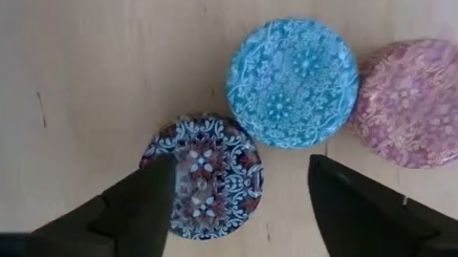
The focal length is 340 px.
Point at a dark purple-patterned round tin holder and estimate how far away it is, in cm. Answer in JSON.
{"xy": [203, 175], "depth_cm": 15.8}
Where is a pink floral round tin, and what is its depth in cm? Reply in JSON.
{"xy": [422, 101], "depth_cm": 15.6}
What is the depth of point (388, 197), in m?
0.075
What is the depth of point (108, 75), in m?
0.196
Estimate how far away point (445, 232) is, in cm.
6.0
